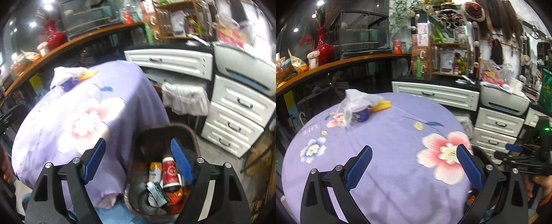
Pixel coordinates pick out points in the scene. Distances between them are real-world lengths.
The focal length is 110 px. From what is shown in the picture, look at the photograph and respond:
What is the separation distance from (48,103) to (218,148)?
1.202m

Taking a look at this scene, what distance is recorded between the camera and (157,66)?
710 mm

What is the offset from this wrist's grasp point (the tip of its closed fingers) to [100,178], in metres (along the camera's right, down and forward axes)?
(-0.077, 0.098, 0.043)

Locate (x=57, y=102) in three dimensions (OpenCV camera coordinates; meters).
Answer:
(-0.336, -0.036, 0.345)

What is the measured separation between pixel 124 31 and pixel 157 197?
1679mm

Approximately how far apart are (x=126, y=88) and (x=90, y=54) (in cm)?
242.9

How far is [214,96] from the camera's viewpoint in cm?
49.7

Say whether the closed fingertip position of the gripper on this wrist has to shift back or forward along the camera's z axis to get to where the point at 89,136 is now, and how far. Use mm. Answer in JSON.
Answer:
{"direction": "forward", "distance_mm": 36}

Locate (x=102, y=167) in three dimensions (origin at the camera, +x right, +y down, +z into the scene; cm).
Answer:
(-6.5, 10.2, 16.5)

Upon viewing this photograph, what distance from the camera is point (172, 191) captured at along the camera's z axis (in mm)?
347

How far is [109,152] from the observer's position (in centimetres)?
18.3

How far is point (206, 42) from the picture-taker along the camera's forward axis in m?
0.412

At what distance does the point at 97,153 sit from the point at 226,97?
63.7cm

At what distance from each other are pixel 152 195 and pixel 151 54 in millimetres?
835

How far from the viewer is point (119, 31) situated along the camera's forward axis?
0.908 metres

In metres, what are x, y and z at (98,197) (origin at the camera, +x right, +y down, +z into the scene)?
(-0.093, 0.202, 0.175)

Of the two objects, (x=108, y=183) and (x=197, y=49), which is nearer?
(x=108, y=183)

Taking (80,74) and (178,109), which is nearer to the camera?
(80,74)

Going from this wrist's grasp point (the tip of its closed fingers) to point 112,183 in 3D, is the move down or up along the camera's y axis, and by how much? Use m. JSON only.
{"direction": "down", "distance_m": 0.126}

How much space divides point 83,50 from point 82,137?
272.5 cm

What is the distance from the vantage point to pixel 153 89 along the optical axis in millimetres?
357

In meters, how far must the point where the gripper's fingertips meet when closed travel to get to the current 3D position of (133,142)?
0.209

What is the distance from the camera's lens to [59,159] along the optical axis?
13.6cm

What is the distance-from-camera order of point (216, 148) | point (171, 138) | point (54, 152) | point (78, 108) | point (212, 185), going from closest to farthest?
point (54, 152), point (78, 108), point (171, 138), point (212, 185), point (216, 148)

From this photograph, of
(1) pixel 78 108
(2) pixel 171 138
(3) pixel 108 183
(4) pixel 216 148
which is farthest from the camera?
(4) pixel 216 148

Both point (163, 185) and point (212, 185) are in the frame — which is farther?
point (212, 185)

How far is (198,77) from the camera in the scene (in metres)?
0.603
